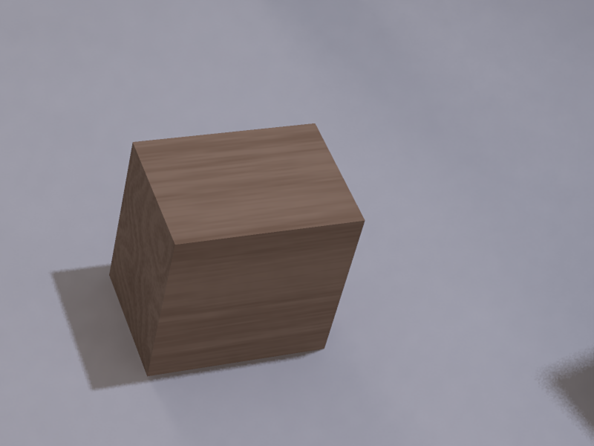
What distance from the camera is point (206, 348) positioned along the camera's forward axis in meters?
0.586

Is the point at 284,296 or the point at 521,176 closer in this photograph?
the point at 284,296

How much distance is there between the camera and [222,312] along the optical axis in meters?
0.575

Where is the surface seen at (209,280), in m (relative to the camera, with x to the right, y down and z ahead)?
(-0.028, 0.018, 0.560)

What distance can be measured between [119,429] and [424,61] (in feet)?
0.794

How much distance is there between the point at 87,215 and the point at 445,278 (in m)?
0.134

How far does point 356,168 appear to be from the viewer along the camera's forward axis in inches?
26.76

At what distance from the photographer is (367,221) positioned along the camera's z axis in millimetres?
660

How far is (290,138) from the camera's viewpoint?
587 millimetres

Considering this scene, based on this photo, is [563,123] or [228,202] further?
[563,123]

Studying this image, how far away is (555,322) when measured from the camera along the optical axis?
0.641 metres

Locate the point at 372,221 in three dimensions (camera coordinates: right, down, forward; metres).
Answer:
(0.029, 0.000, 0.660)

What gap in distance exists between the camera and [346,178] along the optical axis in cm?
67.4

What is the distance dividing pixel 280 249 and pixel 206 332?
0.136 ft

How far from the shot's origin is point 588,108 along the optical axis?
2.409 ft

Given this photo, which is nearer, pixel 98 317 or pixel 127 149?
pixel 98 317
